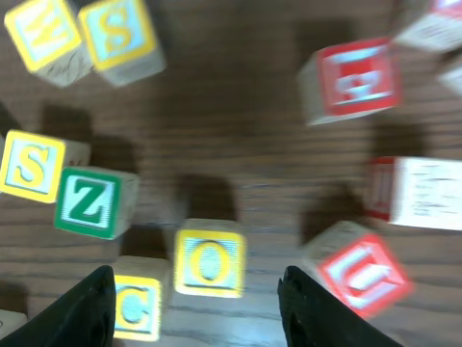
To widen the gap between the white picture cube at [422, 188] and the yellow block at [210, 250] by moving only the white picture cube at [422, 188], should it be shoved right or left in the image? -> Right
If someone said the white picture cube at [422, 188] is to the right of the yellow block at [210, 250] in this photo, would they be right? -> Yes
